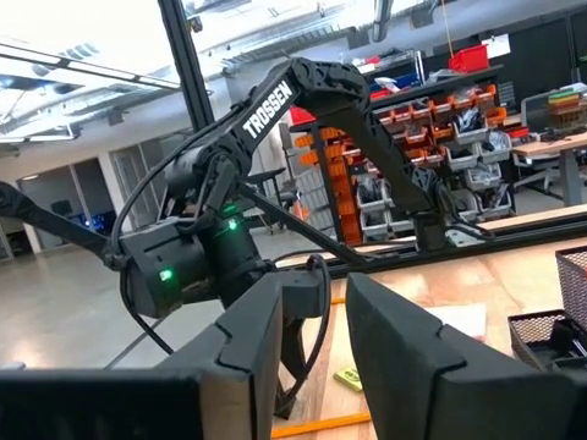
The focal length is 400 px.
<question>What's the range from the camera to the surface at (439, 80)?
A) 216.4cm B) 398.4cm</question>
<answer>A</answer>
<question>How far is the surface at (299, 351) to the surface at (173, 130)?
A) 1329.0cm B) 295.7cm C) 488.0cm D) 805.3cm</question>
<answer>C</answer>
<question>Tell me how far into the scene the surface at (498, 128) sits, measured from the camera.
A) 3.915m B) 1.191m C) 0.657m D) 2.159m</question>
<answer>D</answer>
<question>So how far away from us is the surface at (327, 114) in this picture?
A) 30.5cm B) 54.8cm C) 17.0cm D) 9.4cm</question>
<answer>B</answer>
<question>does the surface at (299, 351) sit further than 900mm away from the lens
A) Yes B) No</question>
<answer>B</answer>
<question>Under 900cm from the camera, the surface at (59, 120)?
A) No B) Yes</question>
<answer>B</answer>
